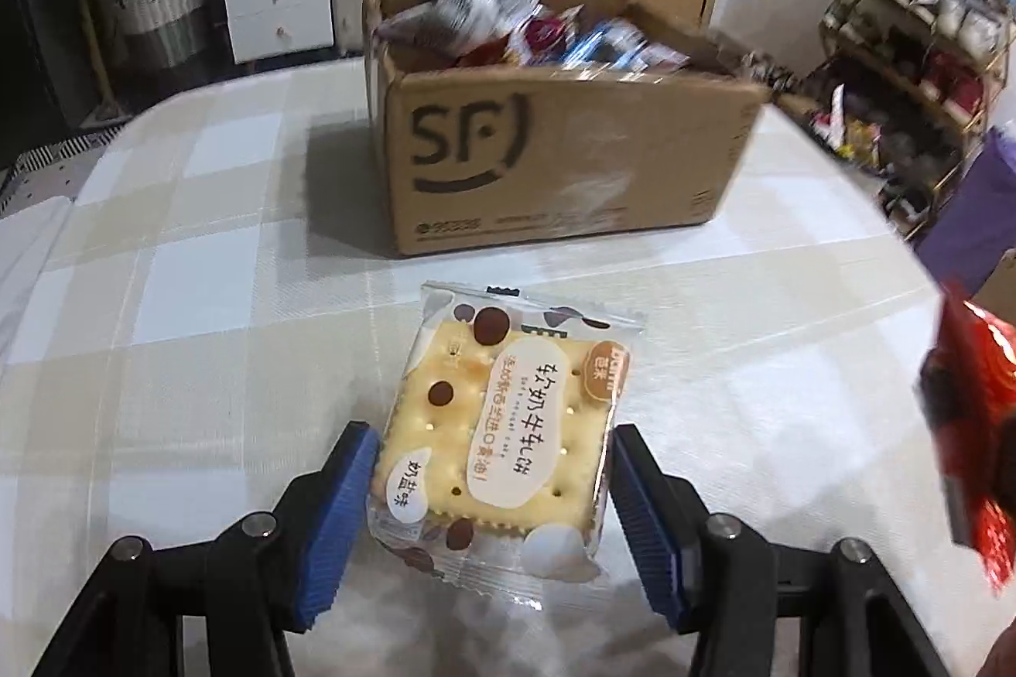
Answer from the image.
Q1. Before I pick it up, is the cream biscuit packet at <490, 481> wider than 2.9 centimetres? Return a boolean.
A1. true

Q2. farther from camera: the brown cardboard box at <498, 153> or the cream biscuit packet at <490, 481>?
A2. the brown cardboard box

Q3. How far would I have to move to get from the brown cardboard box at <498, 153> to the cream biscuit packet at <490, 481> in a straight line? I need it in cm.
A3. approximately 17.8 centimetres

